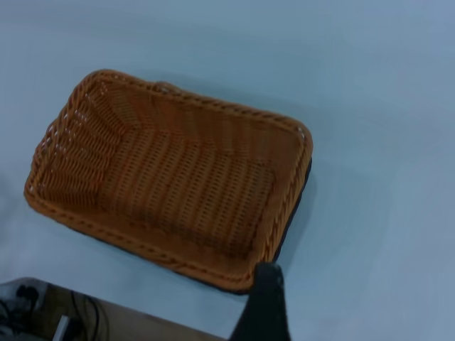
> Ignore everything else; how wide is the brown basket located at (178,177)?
0.20 meters.
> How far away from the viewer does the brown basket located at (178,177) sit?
0.59 meters.
